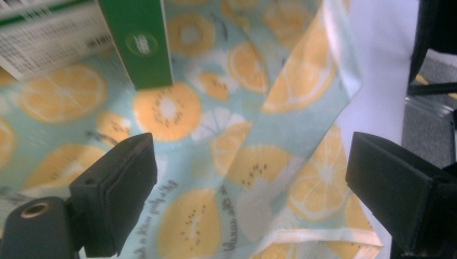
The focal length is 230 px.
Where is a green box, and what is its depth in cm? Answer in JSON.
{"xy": [134, 17], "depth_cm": 11.6}
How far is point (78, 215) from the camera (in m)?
0.062
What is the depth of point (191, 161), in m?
0.151
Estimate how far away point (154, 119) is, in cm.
16.0
